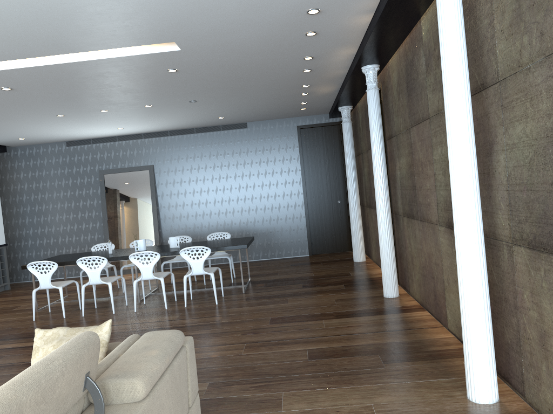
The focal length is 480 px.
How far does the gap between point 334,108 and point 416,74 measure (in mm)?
4174

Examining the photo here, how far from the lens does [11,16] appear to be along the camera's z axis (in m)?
3.66

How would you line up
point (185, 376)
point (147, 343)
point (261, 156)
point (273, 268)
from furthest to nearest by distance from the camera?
1. point (261, 156)
2. point (273, 268)
3. point (185, 376)
4. point (147, 343)

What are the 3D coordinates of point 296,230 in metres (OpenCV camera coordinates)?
(0.44, 0.52, 10.34)

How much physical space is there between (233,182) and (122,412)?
332 inches

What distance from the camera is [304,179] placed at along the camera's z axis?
10.3 metres

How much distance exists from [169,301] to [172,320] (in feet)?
3.82

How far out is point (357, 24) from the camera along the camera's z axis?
4.63m

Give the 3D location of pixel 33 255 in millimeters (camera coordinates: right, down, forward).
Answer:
(-5374, 1068, 10579)

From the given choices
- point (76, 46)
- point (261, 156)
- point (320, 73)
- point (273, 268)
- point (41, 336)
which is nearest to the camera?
point (41, 336)

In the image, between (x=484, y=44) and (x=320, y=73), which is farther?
(x=320, y=73)

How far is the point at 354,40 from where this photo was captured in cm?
512

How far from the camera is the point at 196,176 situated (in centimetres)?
1037

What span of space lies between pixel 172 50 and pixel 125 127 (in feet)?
16.0

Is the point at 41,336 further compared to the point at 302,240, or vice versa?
the point at 302,240

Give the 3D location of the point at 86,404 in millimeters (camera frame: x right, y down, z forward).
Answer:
(-859, 893, 2160)

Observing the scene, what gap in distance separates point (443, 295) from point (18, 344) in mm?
4707

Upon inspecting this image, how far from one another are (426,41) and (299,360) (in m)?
3.05

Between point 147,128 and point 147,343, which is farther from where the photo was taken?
point 147,128

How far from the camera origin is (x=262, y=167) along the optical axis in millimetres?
10312

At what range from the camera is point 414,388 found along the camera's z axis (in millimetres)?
3345

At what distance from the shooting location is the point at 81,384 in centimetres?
195

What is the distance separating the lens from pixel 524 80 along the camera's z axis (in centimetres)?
262
